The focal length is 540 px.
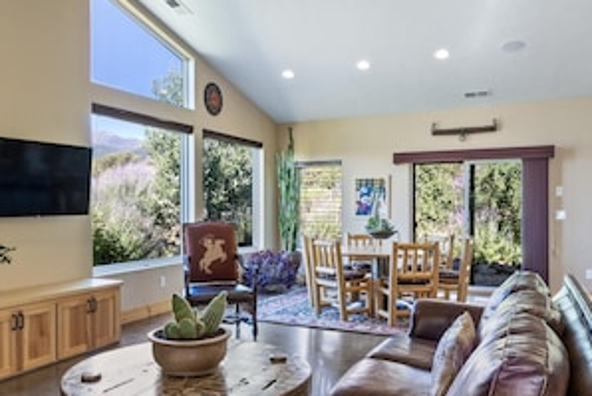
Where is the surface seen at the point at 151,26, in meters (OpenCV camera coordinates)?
(-1.67, -1.94, 6.18)

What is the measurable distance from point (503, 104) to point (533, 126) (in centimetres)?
49

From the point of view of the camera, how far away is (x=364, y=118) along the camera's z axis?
857 cm

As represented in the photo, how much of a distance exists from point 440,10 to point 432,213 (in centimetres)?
333

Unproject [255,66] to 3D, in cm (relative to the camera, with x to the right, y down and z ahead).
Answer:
(-56, -171, 716)

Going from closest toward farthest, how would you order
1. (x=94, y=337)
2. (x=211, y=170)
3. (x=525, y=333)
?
(x=525, y=333)
(x=94, y=337)
(x=211, y=170)

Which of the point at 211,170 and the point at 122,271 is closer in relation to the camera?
the point at 122,271

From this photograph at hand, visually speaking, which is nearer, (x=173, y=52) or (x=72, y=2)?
(x=72, y=2)

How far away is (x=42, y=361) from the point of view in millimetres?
4091

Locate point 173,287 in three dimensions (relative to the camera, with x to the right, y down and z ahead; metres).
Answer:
(-1.53, 1.11, 6.60)

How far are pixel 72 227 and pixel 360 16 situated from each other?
3.65 m

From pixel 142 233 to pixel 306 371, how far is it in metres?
3.93

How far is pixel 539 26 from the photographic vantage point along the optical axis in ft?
19.4

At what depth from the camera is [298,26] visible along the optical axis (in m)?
6.12

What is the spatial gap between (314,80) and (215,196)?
208cm

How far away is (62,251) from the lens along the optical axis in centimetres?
489

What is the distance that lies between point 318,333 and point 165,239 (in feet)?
7.89

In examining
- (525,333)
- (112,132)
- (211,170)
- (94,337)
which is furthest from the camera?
(211,170)

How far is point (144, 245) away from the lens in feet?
20.5

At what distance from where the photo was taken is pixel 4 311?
150 inches

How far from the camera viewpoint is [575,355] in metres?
1.73

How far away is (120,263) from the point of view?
5883 mm

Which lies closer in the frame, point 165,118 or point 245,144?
point 165,118
